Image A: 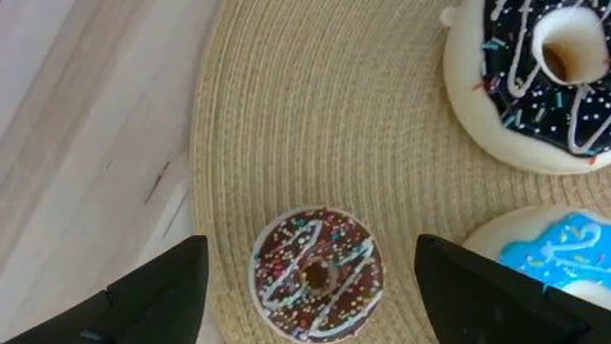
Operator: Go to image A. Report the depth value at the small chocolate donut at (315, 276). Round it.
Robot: 14 centimetres
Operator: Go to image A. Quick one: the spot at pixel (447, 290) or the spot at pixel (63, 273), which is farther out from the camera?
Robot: the spot at pixel (63, 273)
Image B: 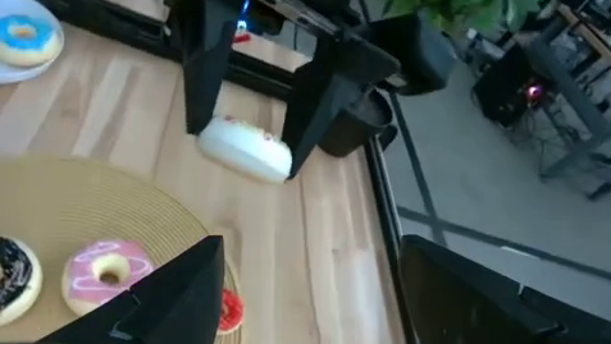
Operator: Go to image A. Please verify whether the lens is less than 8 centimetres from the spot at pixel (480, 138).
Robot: nope
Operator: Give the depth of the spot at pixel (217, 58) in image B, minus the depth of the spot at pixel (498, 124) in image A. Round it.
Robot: 3 centimetres
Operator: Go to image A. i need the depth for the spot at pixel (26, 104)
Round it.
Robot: 15 centimetres
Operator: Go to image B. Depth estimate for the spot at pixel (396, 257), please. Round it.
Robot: 61 centimetres
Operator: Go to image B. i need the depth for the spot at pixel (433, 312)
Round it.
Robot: 9 centimetres
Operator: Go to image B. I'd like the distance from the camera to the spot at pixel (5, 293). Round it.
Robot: 32 centimetres
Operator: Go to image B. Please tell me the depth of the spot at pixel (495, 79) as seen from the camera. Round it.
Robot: 377 centimetres
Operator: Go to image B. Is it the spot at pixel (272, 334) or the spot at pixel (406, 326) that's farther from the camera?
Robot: the spot at pixel (406, 326)
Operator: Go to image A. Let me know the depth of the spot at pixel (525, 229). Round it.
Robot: 14 centimetres
